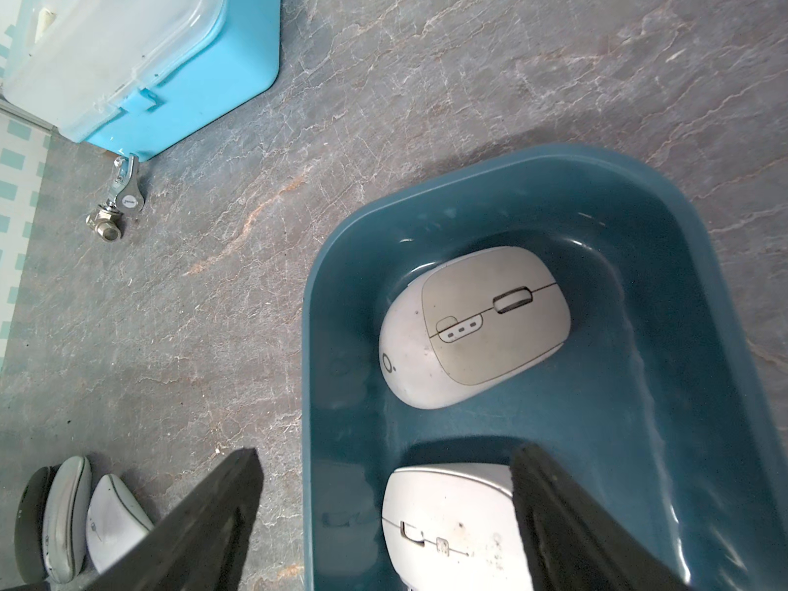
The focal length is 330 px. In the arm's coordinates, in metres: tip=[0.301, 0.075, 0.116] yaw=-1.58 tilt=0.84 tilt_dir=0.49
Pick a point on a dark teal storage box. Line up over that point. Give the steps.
Dark teal storage box: at (643, 407)
Going straight down, the gripper lands at: (473, 427)
Offset right in the image ≈ 0.078 m
Offset up in the image ≈ 0.014 m
Image right, in the arm's axes = (cos(yaw), sin(yaw)) = (cos(-1.58), sin(-1.58)) = (-0.009, -1.000)
Image up, in the arm's axes = (-sin(yaw), cos(yaw)) = (1.000, -0.009)
Move = offset right · image right + offset up · image up = 0.078 · (-0.009, -1.000) + 0.014 · (1.000, -0.009) = (0.013, -0.078) m
Target = tip + move = (0.301, 0.075) + (0.013, -0.078) = (0.314, -0.003) m
Length of the move = √(0.013² + (-0.078)²) = 0.079 m
Already lined up (within 0.02 m)? 0.079 ≥ 0.02, so no
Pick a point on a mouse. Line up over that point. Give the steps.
Mouse: at (476, 321)
Going straight down, the gripper lands at: (473, 427)
Offset right in the image ≈ 0.013 m
Offset up in the image ≈ 0.049 m
Image right, in the arm's axes = (cos(yaw), sin(yaw)) = (cos(-1.58), sin(-1.58)) = (-0.009, -1.000)
Image up, in the arm's axes = (-sin(yaw), cos(yaw)) = (1.000, -0.009)
Move = offset right · image right + offset up · image up = 0.013 · (-0.009, -1.000) + 0.049 · (1.000, -0.009) = (0.049, -0.013) m
Target = tip + move = (0.301, 0.075) + (0.049, -0.013) = (0.350, 0.062) m
Length of the move = √(0.049² + (-0.013)²) = 0.051 m
Already lined up (within 0.02 m)? 0.051 ≥ 0.02, so no
